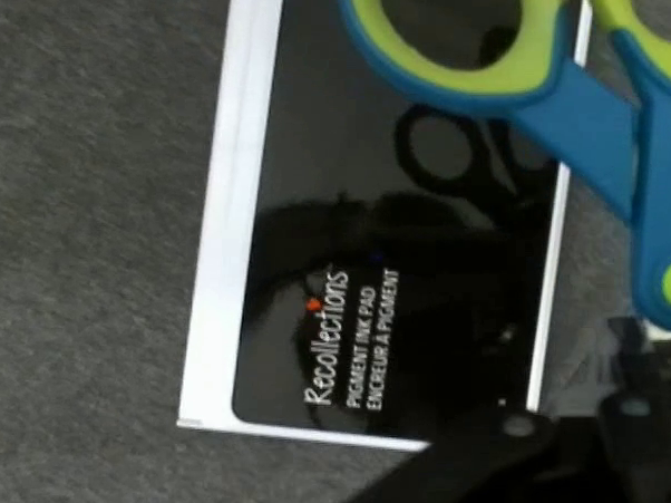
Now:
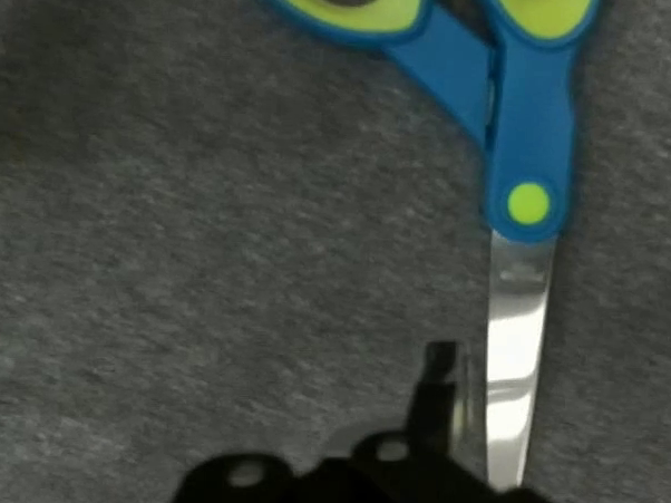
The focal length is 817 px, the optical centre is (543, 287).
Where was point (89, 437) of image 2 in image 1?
out of view
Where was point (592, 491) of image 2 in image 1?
out of view
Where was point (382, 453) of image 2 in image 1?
on the gripper
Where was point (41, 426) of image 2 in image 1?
out of view
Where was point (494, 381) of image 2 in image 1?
out of view
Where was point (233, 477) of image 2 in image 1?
on the gripper
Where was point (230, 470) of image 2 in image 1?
on the gripper
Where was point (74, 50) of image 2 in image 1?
out of view
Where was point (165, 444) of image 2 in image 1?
out of view
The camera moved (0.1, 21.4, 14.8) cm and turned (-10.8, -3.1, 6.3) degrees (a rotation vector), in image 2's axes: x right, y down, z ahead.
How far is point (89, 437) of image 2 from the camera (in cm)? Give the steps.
In image 1: out of view, so can't triangulate
Estimated depth ≈ 20.6 cm
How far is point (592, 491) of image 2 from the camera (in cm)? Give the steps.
In image 1: out of view, so can't triangulate
Estimated depth ≈ 22.4 cm
